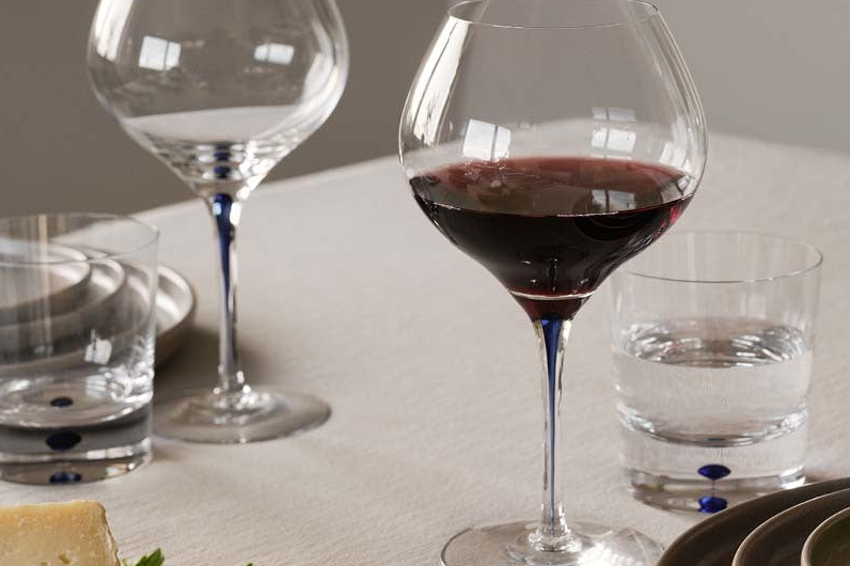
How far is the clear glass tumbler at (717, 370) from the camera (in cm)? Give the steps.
Edges: (714, 230), (714, 513)
Real span ≈ 11.7 cm
Span in pixels = 513 - 230 = 283 px
Focal length ≈ 3010 px
Depth = focal length * real span / span in pixels = 3010 * 11.7 / 283 = 124.4 cm
